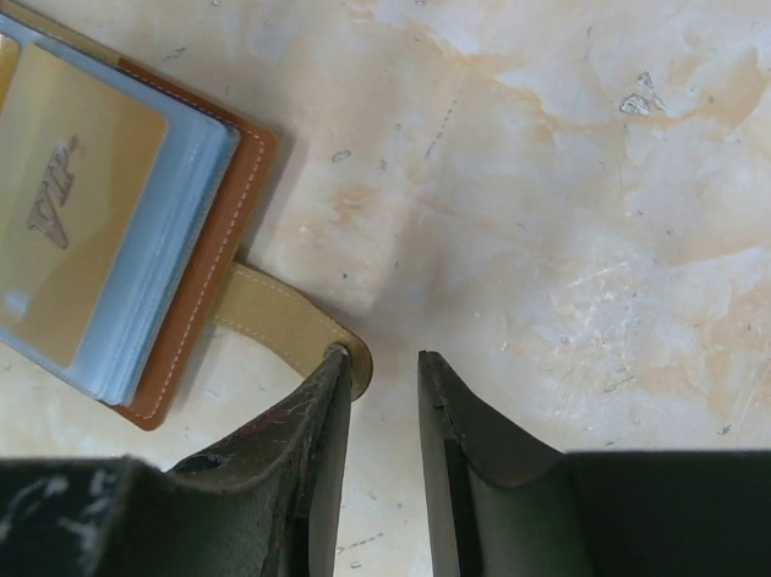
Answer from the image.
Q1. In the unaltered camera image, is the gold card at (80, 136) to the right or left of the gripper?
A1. left

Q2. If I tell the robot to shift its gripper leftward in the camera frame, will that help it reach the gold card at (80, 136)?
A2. yes

